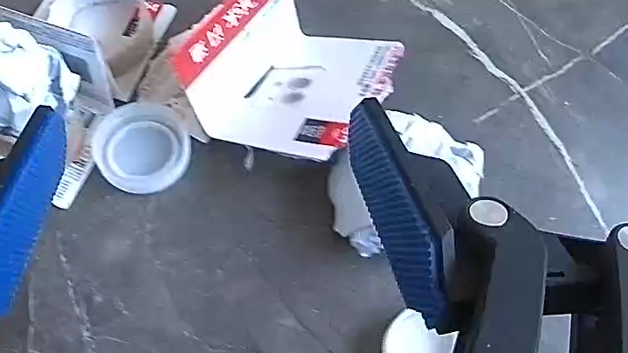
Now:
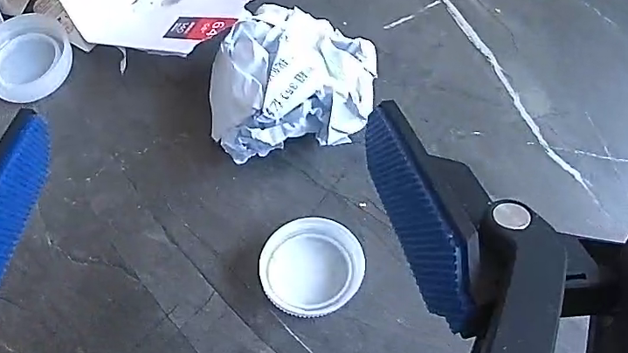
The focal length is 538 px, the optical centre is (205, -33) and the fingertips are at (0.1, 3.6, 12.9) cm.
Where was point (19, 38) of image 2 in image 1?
[131, 125]
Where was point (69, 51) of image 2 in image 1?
[187, 143]
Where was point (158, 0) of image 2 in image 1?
[277, 96]
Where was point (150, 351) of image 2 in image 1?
out of view
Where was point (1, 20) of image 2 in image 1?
[113, 106]
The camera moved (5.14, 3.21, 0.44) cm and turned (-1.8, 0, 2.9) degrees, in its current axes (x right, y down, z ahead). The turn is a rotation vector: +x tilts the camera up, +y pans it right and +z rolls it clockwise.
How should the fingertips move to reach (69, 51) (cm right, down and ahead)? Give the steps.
Match in image 1: (187, 143)
Lens distortion: small
Without the rotation = (187, 143) rotated by (1.8, 0, -2.9) degrees = (196, 125)
Disparity in x = 196 - 69 = 127 px
Pixels from centre = 196 - 205 = -9 px
Depth = (focal length × move right - pixels from centre × move ahead) / disparity = (538 × 5.14 - (-9) × 0.44) / 127 = (2765.32 - (-3.96)) / 127 = 2769.28 / 127 = 21.8 cm
Right of the camera ≈ -5.7 cm
Down from the camera ≈ 3.5 cm
Offset = (right, down, depth) - fingertips = (-5.7, 3.5, 21.8) - (0.1, 3.6, 12.9) = (-5.8, -0.1, 8.9) cm
Would the fingertips close on that exact spot? no
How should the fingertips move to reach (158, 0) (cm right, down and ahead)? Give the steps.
Match in image 1: (277, 96)
Lens distortion: small
Without the rotation = (277, 96) rotated by (1.8, 0, -2.9) degrees = (282, 74)
Disparity in x = 282 - 158 = 124 px
Pixels from centre = 282 - 205 = 77 px
Depth = (focal length × move right - pixels from centre × move ahead) / disparity = (538 × 5.14 - 77 × 0.44) / 124 = (2765.32 - 33.88) / 124 = 2731.44 / 124 = 22.0 cm
Right of the camera = (x - centre x) × depth / focal length = (158 - 205) × 22.0 / 538 = -1.9 cm
Down from the camera = (y - centre y) × depth / focal length = (0 - (-33)) × 22.0 / 538 = 1.3 cm
Offset = (right, down, depth) - fingertips = (-1.9, 1.3, 22.0) - (0.1, 3.6, 12.9) = (-2.0, -2.3, 9.1) cm
Would the fingertips close on that exact spot? no
